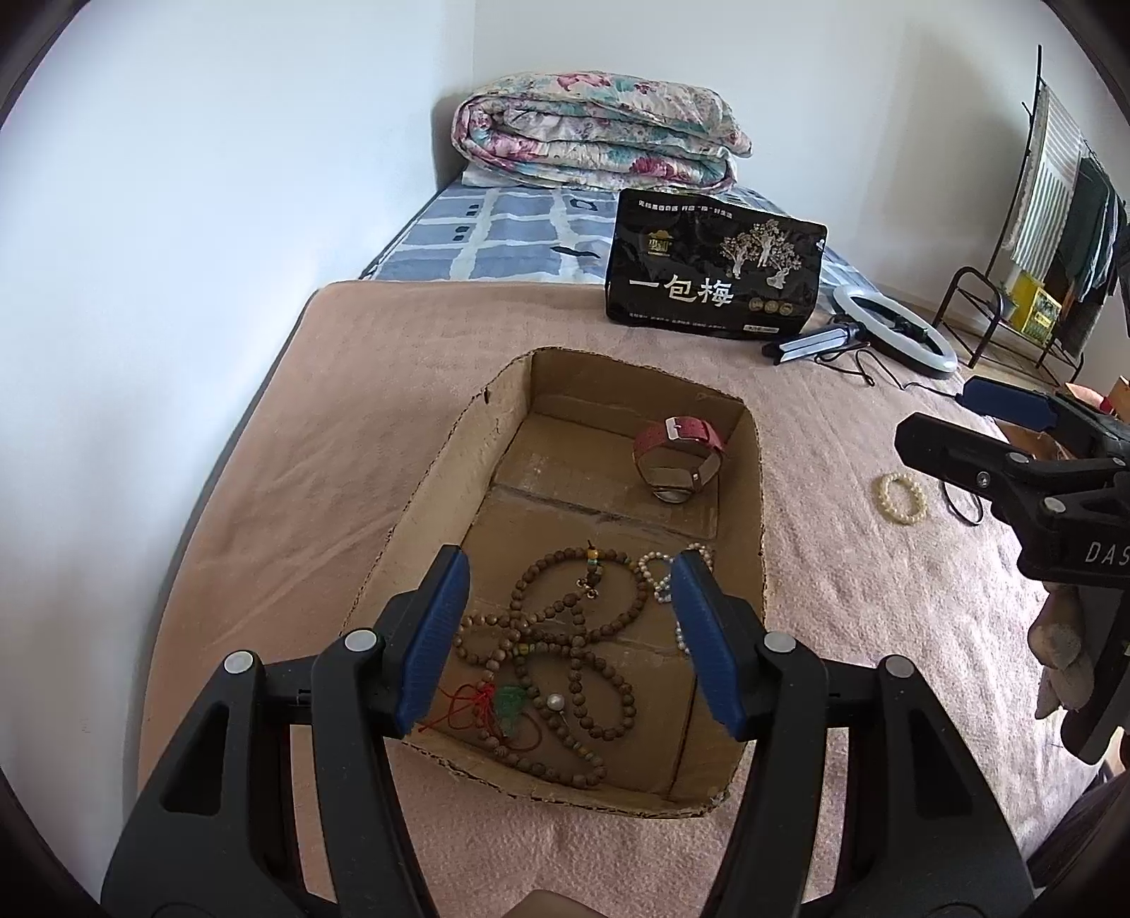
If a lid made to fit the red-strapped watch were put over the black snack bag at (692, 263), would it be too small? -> Yes.
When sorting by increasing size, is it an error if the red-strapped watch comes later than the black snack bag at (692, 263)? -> Yes.
